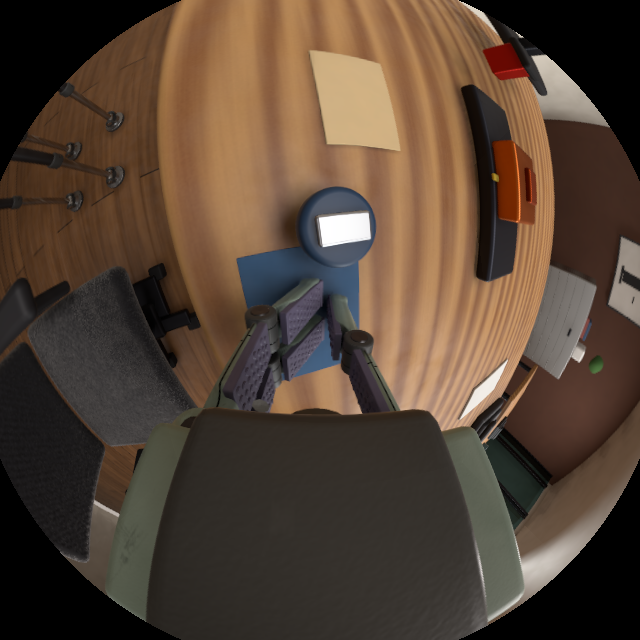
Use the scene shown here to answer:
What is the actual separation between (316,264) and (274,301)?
0.118ft

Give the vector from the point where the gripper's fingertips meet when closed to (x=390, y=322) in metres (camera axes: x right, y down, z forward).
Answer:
(0.065, 0.003, 0.045)

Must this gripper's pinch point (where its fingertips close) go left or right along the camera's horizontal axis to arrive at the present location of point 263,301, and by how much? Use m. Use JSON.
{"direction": "left", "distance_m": 0.033}

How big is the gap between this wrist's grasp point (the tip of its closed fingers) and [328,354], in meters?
0.046

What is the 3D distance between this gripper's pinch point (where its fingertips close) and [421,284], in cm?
10.7

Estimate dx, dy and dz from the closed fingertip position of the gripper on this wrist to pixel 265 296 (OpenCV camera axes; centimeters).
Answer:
(-3.2, -1.4, -0.3)

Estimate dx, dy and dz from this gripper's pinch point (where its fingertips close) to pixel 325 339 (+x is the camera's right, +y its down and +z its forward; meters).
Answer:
(0.007, 0.016, 0.027)

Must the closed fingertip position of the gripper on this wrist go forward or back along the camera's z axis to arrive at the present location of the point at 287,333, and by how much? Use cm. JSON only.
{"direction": "back", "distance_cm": 3.5}

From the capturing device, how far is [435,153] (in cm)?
12.1

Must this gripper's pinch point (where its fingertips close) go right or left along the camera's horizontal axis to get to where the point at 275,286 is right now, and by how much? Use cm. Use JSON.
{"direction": "left", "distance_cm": 2.5}

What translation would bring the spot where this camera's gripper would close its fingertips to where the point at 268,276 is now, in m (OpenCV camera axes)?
(-0.029, -0.026, -0.008)

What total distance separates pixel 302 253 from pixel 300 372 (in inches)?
3.64

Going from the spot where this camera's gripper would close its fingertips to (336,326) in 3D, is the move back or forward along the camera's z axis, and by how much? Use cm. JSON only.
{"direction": "back", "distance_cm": 2.4}

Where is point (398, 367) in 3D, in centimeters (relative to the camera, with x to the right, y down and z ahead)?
(8.4, 5.1, 21.0)

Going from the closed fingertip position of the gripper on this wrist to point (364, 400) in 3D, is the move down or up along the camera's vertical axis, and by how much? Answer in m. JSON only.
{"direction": "down", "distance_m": 0.033}

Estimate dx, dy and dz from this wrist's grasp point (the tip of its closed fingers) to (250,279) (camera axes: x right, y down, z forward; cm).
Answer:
(-4.0, -2.3, -1.1)

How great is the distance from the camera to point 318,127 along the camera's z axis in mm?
92

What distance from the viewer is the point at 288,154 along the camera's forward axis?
96 mm

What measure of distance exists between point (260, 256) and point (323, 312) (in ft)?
0.193

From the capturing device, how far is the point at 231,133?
0.079m
